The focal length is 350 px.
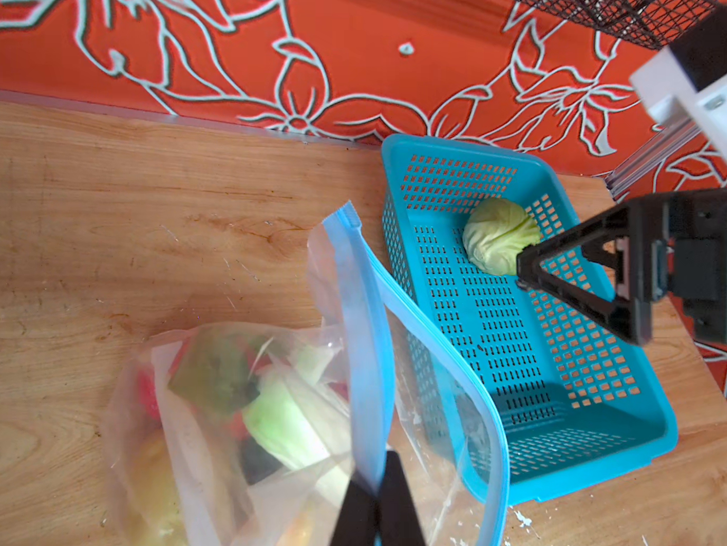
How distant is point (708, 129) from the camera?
0.170m

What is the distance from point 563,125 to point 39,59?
2.428ft

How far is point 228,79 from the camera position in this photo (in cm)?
44.6

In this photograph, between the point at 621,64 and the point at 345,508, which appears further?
the point at 621,64

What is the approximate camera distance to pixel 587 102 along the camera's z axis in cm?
57.9

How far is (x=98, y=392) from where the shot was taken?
304 mm

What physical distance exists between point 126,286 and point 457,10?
46.5 centimetres

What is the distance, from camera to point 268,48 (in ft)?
1.389

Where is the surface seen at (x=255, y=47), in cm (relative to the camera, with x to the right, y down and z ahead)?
(-12.7, -24.9, 41.9)

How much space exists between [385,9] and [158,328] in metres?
0.405

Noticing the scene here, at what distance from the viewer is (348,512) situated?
0.073m

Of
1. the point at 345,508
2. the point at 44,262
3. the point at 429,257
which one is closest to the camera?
the point at 345,508

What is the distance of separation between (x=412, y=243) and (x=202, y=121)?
33.7cm

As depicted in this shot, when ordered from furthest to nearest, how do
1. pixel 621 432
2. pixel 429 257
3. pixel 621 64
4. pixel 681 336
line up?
1. pixel 681 336
2. pixel 621 64
3. pixel 429 257
4. pixel 621 432

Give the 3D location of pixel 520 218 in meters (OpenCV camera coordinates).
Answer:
(0.201, -0.065, 0.445)

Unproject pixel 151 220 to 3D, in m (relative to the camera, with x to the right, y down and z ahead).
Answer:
(-0.225, -0.052, 0.383)

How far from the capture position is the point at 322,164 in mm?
497

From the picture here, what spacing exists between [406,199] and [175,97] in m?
0.319

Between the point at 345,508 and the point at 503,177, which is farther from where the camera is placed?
the point at 503,177

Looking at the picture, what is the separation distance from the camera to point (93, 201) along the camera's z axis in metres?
0.373

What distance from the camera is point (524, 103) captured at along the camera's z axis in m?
0.559

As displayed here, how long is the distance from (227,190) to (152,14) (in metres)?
0.180

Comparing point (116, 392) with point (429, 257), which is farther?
point (429, 257)
